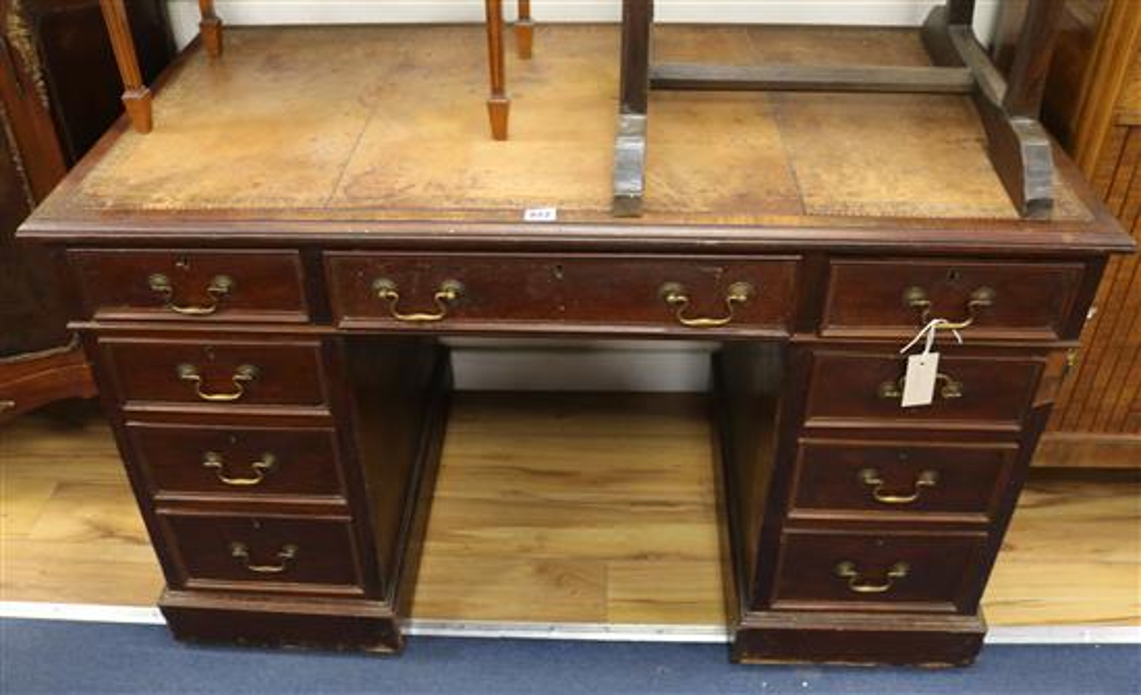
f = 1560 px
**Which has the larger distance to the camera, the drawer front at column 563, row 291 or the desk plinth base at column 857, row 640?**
desk plinth base

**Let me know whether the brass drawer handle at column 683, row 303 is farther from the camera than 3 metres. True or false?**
false

